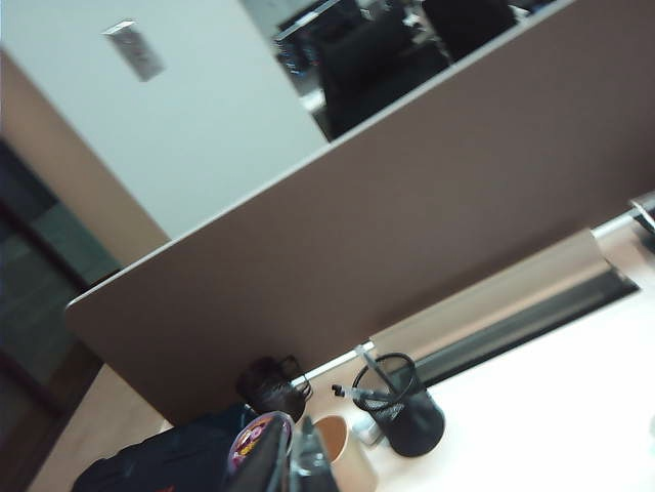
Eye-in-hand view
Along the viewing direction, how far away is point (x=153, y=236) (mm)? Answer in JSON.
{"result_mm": 2117}
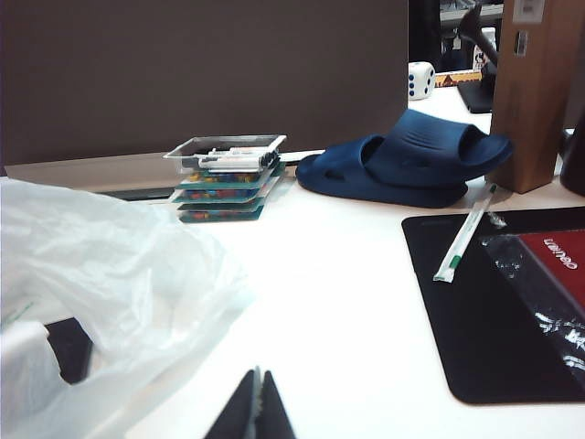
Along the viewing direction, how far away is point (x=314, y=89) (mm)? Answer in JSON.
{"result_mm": 728}
